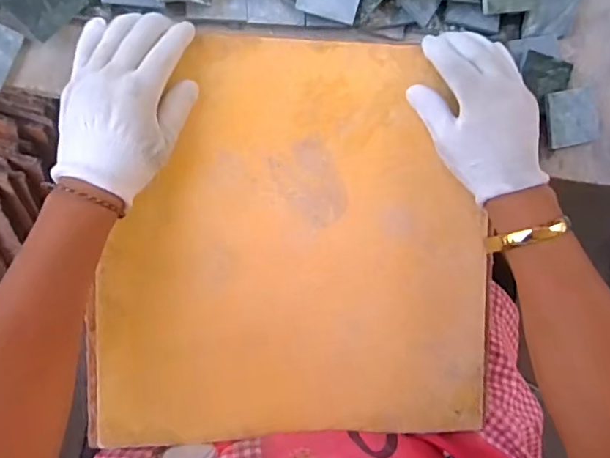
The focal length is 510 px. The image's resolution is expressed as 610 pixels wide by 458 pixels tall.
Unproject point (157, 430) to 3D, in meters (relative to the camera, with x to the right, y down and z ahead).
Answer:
(-0.121, 0.164, 0.413)

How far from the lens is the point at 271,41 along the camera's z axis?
0.40m

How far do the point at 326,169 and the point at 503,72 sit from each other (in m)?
0.15

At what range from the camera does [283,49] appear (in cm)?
40.1

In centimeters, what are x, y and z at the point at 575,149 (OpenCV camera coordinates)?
(24.2, -7.1, 45.9)

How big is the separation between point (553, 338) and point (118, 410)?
1.105 ft

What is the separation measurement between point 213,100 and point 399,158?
0.519 feet

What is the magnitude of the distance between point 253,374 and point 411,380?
5.30 inches

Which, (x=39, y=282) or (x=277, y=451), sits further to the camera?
(x=277, y=451)

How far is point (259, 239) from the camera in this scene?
1.356 ft

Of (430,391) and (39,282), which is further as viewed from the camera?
(430,391)

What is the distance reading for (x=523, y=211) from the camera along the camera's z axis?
0.39 metres

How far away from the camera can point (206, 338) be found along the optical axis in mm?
418

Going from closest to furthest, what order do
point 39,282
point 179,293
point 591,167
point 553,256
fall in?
point 39,282 → point 553,256 → point 179,293 → point 591,167

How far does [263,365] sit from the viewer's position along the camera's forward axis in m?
0.42

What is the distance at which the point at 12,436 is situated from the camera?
283 mm

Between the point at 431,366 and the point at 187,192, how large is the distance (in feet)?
0.83

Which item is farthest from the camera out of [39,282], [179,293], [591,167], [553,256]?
[591,167]

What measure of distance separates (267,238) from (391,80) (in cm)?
16.5

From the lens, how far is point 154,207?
1.314 feet

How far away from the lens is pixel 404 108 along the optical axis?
41.8 cm

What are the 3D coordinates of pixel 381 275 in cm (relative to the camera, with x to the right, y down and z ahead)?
(6.4, 3.9, 43.0)

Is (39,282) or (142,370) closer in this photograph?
(39,282)
